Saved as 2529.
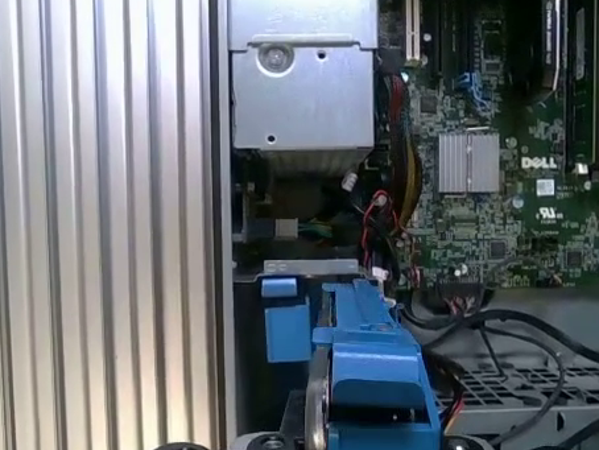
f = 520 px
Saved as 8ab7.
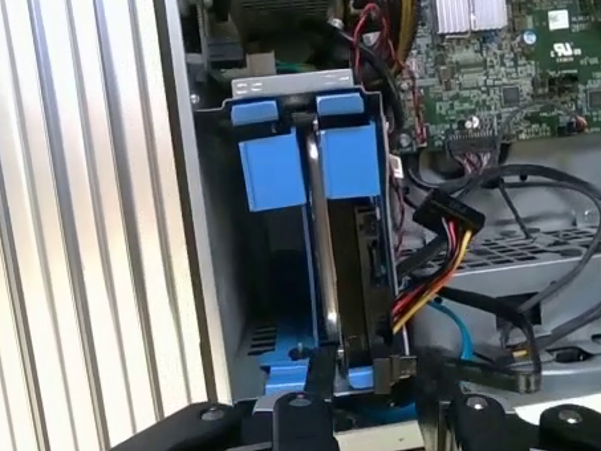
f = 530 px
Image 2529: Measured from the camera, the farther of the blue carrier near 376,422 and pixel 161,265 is pixel 161,265.
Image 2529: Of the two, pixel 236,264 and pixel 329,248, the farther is pixel 329,248.
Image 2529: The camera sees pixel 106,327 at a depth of 402 millimetres.
